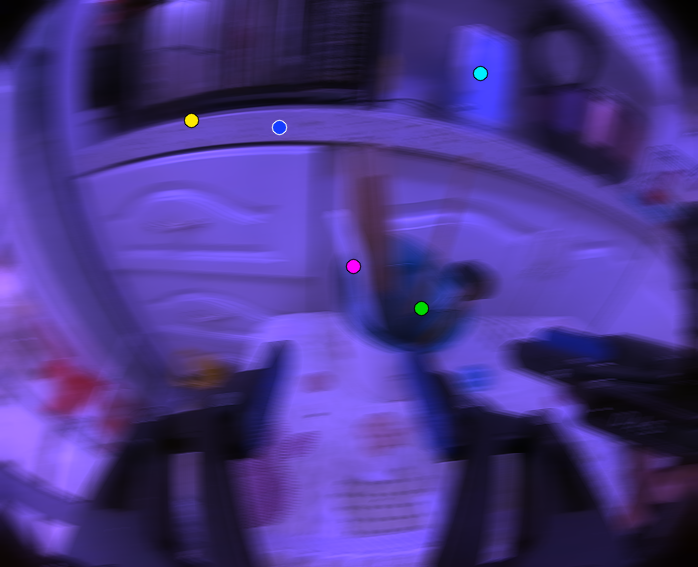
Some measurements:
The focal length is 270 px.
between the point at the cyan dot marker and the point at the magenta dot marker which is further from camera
point at the cyan dot marker
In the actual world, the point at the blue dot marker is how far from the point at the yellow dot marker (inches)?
4.9
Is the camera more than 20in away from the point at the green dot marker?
no
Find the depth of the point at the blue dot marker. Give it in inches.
10.8
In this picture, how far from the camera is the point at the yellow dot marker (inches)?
10.1
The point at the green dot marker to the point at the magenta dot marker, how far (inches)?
3.6
